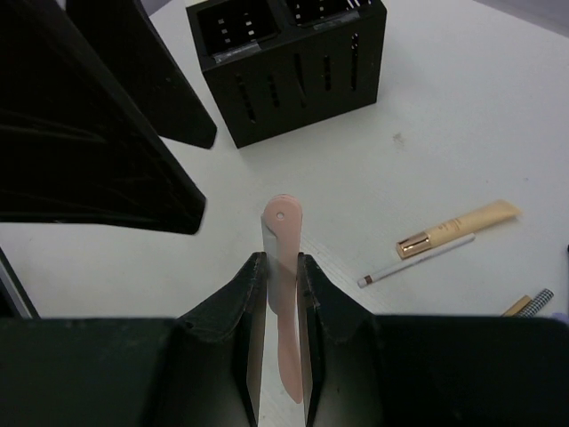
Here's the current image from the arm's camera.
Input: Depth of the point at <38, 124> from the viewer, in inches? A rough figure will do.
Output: 3 in.
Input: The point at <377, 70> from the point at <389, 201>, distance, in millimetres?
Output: About 149 mm.
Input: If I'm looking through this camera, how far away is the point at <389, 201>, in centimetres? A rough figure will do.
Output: 38 cm or so.
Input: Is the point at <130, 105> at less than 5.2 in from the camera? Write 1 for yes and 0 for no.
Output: 1
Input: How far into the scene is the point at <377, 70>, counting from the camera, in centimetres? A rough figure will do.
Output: Somewhere near 39 cm.
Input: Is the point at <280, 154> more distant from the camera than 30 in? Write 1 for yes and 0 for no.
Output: 0
